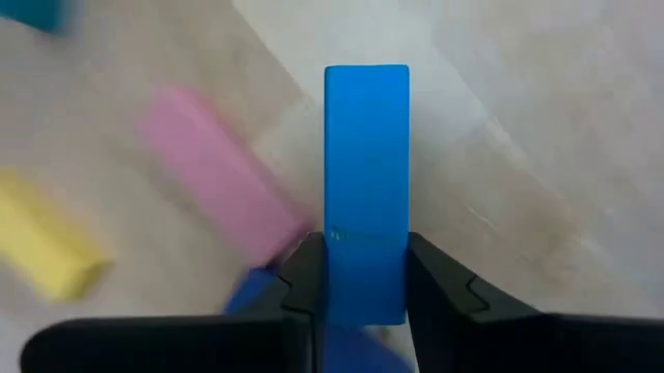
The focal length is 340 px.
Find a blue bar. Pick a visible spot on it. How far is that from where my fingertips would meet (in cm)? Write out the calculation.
Where the fingertips would meet: pixel (365, 246), depth ~ 10.9 cm
Blue bar: pixel (367, 94), depth ~ 8.9 cm
Forward = object depth - fingertip depth = 8.9 - 10.9 = -2.0 cm
Right of the fingertips ~ -0.1 cm
Down from the fingertips ~ -4.3 cm
Straight-line distance = sqrt(forward**2 + right**2 + down**2) = sqrt((-2.0)**2 + (-0.1)**2 + (-4.3)**2) = 4.7 cm
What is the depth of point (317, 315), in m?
0.069
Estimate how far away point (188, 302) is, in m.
0.148
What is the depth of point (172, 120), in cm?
12.5
